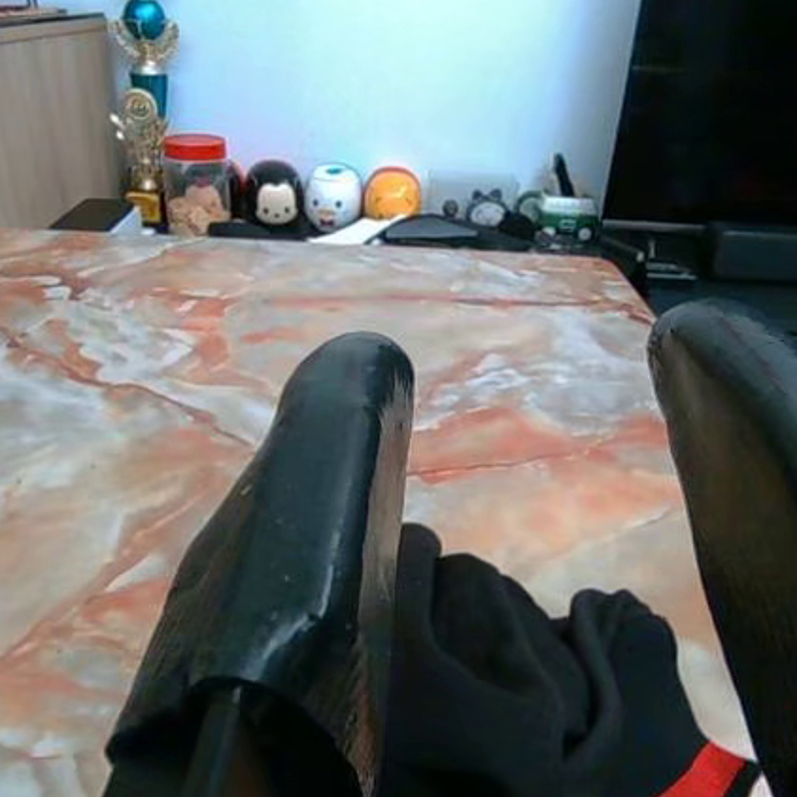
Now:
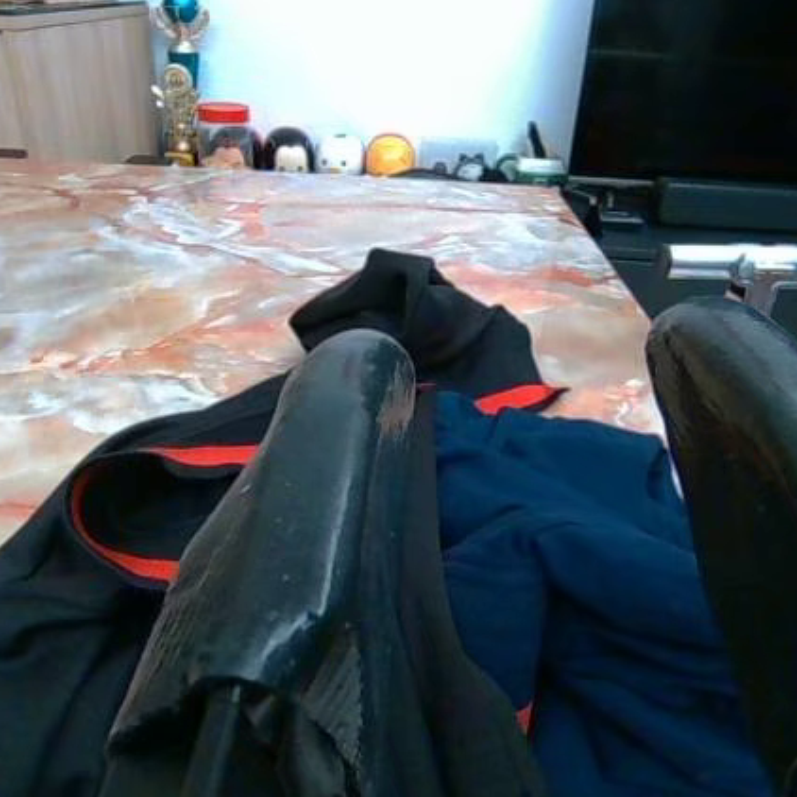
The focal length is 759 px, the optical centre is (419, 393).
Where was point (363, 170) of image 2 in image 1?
[361, 214]
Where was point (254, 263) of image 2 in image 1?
[205, 423]
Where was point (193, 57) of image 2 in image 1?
[160, 80]
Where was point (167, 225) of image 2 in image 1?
[88, 344]
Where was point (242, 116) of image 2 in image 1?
[216, 151]
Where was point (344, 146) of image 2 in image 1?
[339, 183]
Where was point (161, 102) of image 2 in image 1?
[121, 134]
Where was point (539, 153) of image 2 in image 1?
[566, 191]
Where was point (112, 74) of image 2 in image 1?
[56, 103]
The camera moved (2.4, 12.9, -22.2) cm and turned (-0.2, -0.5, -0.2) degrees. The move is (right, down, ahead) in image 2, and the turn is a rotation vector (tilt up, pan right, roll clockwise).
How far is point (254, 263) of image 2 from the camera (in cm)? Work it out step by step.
Same point in image 1: (205, 423)
Lens distortion: small
Without the rotation = (205, 423) rotated by (0.2, 0.5, 0.2) degrees = (212, 420)
Parallax in y = 420 - 263 = 157 px
Pixels from centre = 420 - 393 = 27 px
Depth = (focal length * move down - pixels from centre * move ahead) / parallax = (759 * 12.9 - 27 * (-22.2)) / 157 = (9791.1 - (-599.4)) / 157 = 10390.5 / 157 = 66.2 cm
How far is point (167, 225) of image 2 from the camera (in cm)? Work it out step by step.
Same point in image 1: (88, 344)
Lens distortion: small
Without the rotation = (88, 344) rotated by (0.2, 0.5, 0.2) degrees = (96, 340)
Parallax in y = 340 - 225 = 115 px
Pixels from centre = 340 - 393 = -53 px
Depth = (focal length * move down - pixels from centre * move ahead) / parallax = (759 * 12.9 - (-53) * (-22.2)) / 115 = (9791.1 - 1176.6) / 115 = 8614.5 / 115 = 74.9 cm
